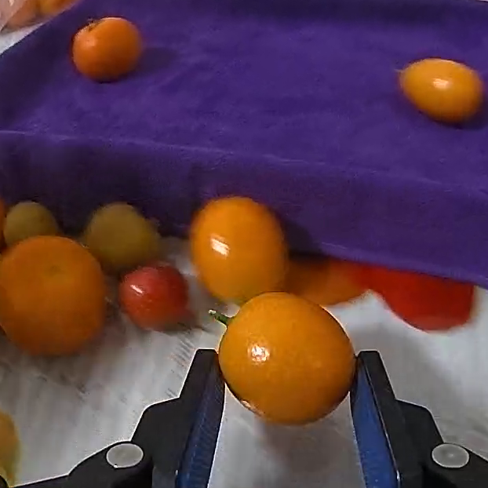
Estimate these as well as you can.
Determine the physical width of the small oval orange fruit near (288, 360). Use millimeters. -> ~31 mm
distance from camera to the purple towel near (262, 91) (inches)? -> ~10.0 in
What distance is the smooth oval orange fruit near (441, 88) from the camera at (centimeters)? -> ~21.5 cm
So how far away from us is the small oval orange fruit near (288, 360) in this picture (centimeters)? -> ~10.2 cm
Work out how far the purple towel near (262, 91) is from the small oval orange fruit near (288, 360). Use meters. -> ~0.186 m
